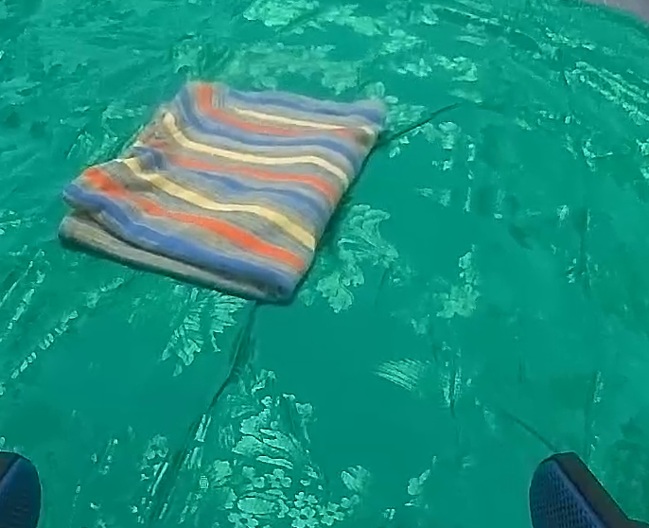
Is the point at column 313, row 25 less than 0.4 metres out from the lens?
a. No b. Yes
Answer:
a
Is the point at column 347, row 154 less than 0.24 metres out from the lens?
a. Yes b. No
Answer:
b
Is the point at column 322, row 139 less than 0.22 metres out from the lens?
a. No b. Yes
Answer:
a
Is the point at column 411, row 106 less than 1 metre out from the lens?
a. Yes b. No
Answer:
a
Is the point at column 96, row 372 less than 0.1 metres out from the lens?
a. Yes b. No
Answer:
b
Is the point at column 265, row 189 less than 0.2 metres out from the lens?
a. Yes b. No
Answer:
b
